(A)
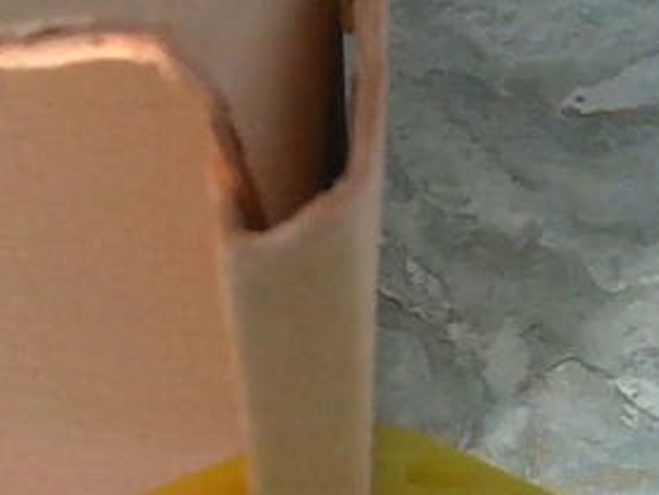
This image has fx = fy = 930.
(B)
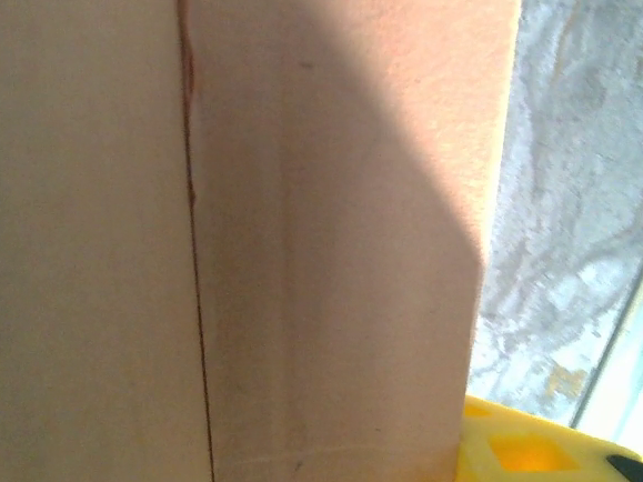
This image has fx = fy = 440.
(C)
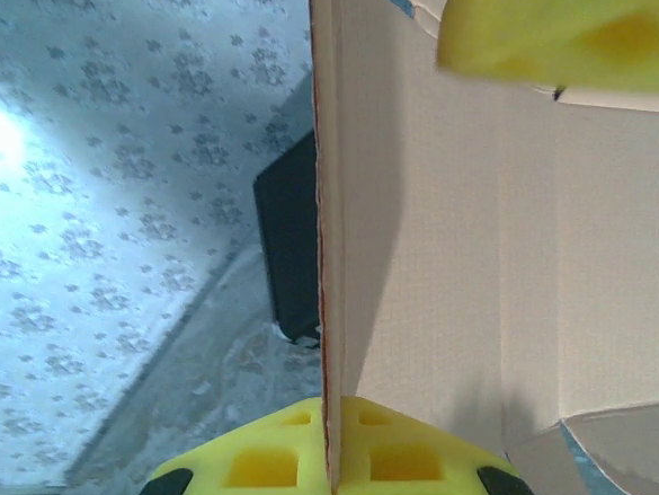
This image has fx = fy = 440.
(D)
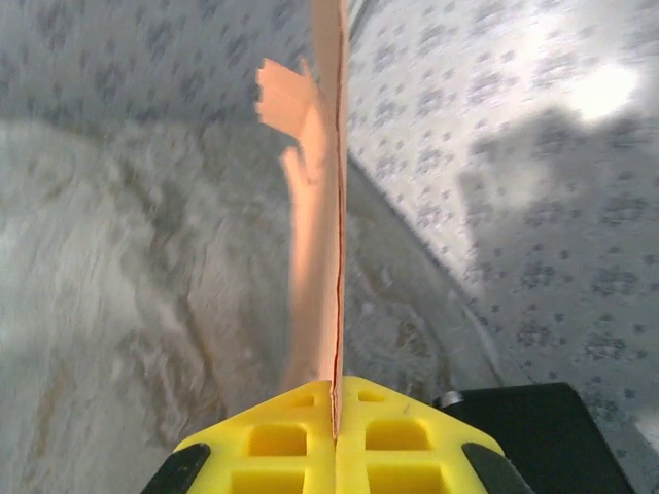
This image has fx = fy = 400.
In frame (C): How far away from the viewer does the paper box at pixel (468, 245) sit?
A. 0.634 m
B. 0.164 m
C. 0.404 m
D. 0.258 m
B
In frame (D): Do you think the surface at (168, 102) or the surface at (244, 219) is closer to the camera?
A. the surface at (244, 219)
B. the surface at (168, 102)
A
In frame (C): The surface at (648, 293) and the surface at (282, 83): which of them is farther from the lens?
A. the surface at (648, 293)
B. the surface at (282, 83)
B
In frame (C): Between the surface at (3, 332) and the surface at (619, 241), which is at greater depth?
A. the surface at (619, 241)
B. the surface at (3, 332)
B
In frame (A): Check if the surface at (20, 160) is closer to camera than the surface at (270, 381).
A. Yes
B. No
B
